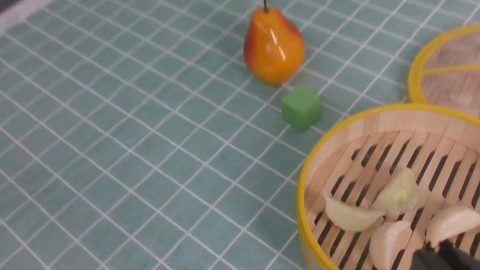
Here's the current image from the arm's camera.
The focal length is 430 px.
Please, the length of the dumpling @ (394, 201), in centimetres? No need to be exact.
around 5 cm

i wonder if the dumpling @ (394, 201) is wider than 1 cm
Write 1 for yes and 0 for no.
1

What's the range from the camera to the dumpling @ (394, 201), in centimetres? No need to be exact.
Around 42 cm.

